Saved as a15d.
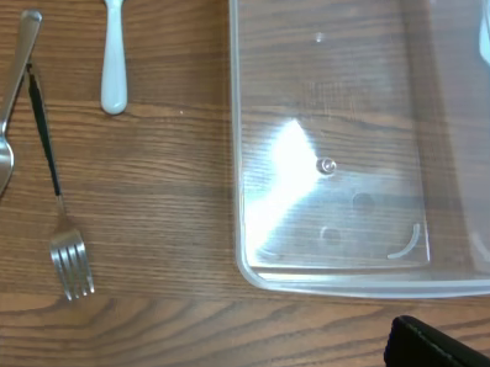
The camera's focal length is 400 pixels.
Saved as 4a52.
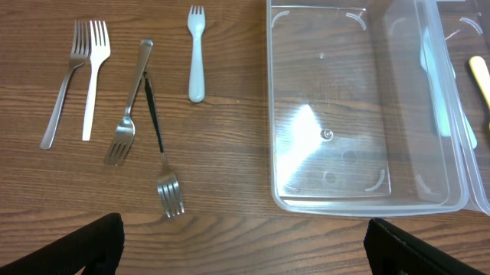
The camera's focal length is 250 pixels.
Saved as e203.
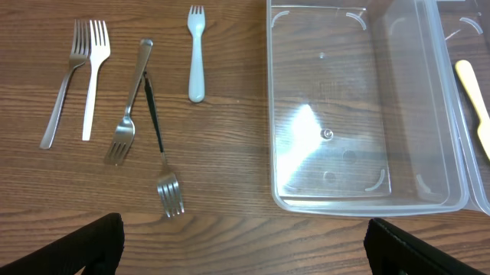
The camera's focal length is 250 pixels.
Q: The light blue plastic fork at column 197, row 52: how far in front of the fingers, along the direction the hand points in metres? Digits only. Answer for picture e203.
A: 0.304
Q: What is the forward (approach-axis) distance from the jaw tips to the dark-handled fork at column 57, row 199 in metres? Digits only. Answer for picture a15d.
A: 0.213
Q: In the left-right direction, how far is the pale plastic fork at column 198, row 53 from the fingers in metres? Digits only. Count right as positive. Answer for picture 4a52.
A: -0.069
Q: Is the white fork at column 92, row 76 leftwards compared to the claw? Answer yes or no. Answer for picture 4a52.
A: yes
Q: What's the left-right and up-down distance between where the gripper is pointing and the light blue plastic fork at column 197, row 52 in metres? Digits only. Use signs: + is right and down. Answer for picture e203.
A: -0.069, -0.025
